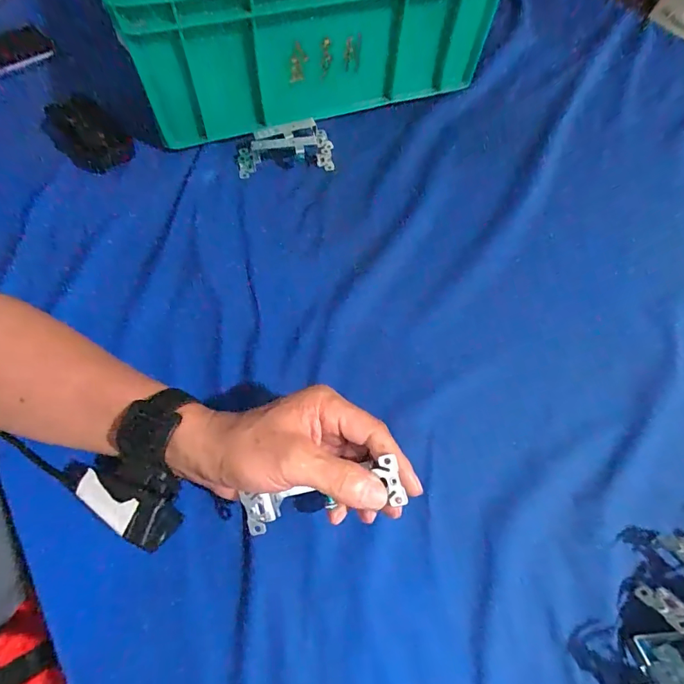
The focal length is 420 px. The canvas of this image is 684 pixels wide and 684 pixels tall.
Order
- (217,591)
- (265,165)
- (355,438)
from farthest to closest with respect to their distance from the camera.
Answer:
(265,165), (217,591), (355,438)

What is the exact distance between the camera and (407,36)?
0.464 meters

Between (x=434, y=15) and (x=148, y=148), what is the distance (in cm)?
34.9

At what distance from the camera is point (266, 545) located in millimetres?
309

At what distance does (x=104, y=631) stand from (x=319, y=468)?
0.197m

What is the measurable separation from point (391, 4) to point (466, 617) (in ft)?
1.821

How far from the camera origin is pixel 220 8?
36.9 centimetres

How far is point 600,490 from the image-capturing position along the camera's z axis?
1.078 ft

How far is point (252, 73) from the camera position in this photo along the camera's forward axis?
1.451ft

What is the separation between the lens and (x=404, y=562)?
0.308 meters

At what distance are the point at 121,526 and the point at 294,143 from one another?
39.7 cm

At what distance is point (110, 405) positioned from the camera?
0.952 ft

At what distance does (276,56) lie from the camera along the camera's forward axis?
17.58 inches

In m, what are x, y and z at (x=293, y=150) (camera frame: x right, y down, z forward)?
(-0.053, -0.211, 0.462)

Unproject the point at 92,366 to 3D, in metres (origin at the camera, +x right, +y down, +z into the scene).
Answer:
(-0.177, 0.017, 0.298)

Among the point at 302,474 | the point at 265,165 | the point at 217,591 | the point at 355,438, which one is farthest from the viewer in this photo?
the point at 265,165

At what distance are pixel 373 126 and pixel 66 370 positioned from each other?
42.6 cm

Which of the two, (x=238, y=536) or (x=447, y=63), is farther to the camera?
(x=447, y=63)

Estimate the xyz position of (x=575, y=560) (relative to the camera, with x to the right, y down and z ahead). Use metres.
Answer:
(0.170, 0.159, 0.304)

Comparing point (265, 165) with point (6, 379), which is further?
point (265, 165)

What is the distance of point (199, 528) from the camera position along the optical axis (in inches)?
12.24

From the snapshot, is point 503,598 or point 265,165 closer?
point 503,598

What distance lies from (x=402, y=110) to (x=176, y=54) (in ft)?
0.892
